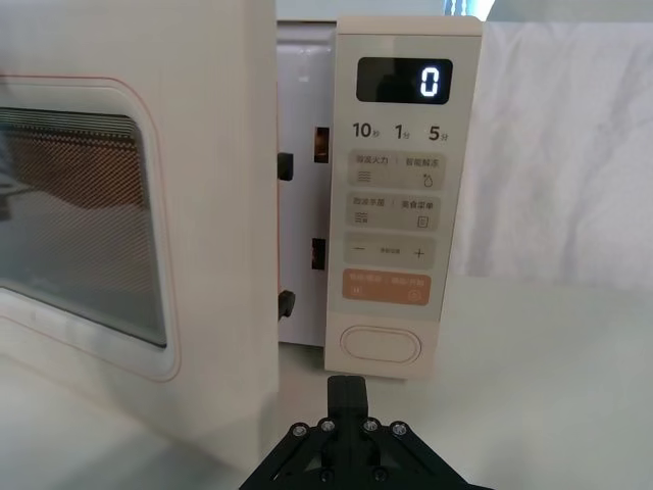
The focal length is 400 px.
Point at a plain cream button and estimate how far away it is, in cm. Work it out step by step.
Location: (383, 346)
Endpoints: (340, 340), (420, 348)
Size in the image = sqrt((420 - 340)**2 + (348 - 340)**2) = 80 px
True size ~ 5.7 cm
Distance = focal length * true size / size in the image = 400 * 5.7 / 80 = 28.5 cm
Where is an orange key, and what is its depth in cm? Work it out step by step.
Location: (388, 287)
Endpoints: (343, 282), (428, 290)
Size in the image = sqrt((428 - 343)**2 + (290 - 282)**2) = 85 px
True size ~ 5.7 cm
Distance = focal length * true size / size in the image = 400 * 5.7 / 85 = 26.8 cm
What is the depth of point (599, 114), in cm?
48.8
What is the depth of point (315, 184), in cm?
26.0
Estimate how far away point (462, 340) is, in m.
0.371
